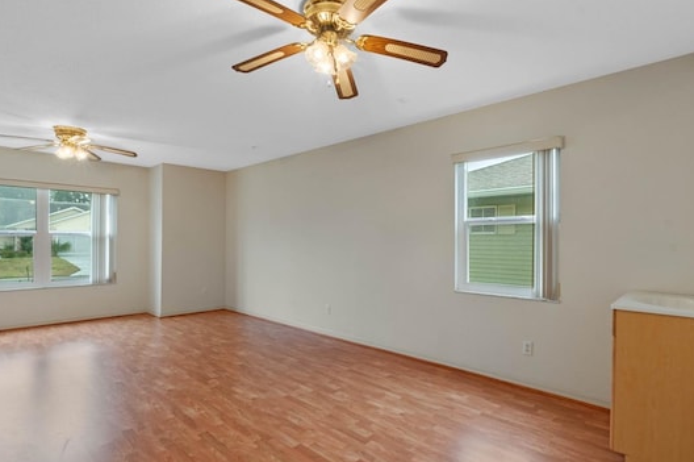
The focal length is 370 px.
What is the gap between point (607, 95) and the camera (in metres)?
2.92

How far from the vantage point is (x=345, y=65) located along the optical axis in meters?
2.27

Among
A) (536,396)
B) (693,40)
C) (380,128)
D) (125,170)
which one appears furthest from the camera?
(125,170)

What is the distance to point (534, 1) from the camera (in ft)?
6.78

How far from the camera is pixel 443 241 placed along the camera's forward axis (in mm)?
3883

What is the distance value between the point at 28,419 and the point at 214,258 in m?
4.39

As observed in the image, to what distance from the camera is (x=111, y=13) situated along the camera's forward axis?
220cm

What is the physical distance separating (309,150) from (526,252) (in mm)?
3306

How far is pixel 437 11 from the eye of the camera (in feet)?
7.10

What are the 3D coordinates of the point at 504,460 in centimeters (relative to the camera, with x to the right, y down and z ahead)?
(95, 138, 217)

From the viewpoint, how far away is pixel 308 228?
5463mm

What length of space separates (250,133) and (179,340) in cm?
280

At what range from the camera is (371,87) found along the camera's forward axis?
10.5 feet

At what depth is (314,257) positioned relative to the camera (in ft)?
17.5

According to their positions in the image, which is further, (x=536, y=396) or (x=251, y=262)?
(x=251, y=262)

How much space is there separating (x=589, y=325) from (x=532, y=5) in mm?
2344

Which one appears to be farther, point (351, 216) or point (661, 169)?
point (351, 216)

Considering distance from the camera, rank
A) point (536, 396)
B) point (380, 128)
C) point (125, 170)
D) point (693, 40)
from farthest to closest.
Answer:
1. point (125, 170)
2. point (380, 128)
3. point (536, 396)
4. point (693, 40)

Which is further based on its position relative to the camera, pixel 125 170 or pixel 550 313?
pixel 125 170

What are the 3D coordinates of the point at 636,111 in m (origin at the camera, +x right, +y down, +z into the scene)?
(2.16, -0.89, 2.79)

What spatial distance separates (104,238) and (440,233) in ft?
18.5

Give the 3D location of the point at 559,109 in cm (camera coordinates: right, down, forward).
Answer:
(179, -101, 316)

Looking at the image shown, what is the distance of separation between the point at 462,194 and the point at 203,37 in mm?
2644
